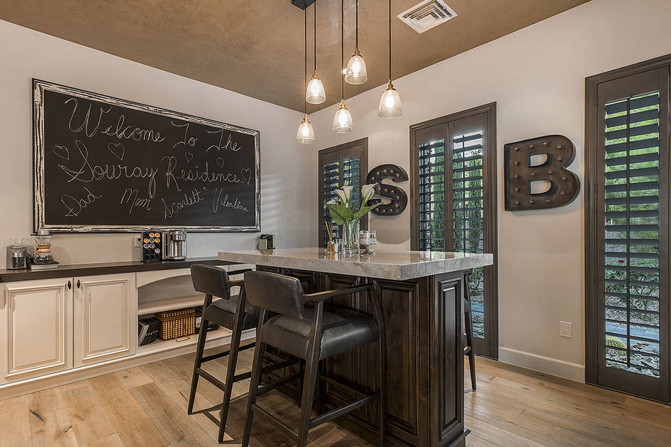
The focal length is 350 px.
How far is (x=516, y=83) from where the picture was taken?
9.79 feet

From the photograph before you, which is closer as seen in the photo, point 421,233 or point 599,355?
point 599,355

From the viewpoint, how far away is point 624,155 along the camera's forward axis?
244cm

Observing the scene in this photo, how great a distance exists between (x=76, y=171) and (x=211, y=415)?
2331 mm

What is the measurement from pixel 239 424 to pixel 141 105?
296 centimetres

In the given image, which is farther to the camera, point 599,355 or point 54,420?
point 599,355

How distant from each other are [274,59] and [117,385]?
3.08 meters

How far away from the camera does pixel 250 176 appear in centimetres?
423

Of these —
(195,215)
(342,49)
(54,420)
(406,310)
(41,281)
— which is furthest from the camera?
(195,215)

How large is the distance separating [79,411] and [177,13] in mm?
2840

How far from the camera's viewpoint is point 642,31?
2399 millimetres

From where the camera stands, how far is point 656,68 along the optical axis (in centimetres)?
233

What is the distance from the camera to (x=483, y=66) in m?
3.19

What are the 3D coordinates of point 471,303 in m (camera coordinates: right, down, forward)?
(1.23, 0.73, 3.24)

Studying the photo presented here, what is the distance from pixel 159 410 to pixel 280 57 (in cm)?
305

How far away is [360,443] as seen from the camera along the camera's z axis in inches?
74.3

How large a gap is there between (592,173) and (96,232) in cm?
400

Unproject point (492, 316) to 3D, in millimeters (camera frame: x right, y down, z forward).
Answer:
(1357, 803, 3109)

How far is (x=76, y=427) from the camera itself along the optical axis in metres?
2.03

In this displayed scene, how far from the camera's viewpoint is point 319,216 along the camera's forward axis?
15.8 feet

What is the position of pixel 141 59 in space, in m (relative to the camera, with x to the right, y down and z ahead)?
(-1.85, -1.56, 3.33)

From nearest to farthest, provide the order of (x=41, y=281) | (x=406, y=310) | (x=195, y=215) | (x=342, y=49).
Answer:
(x=406, y=310) < (x=41, y=281) < (x=342, y=49) < (x=195, y=215)

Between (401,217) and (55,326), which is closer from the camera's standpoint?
(55,326)
